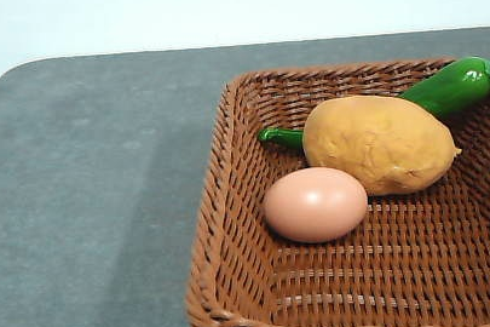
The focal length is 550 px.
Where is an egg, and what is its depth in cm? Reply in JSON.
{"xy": [315, 204], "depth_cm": 30.2}
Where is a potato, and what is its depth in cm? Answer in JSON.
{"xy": [379, 144], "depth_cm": 32.4}
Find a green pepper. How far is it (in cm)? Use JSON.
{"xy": [450, 82], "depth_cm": 36.7}
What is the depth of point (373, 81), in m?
0.417
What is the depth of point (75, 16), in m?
0.672
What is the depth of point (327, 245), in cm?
32.2
